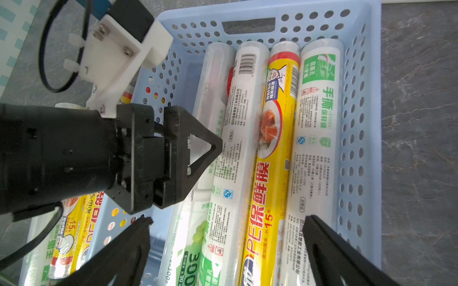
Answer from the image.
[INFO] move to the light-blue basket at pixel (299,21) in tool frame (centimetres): 8.5 right, 11.9 up, 16.3 forward
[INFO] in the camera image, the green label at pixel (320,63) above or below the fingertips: above
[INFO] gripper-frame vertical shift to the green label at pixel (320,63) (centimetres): 7.7 up
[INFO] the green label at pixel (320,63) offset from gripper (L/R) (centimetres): 10.8 right
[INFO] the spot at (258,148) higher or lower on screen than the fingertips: higher
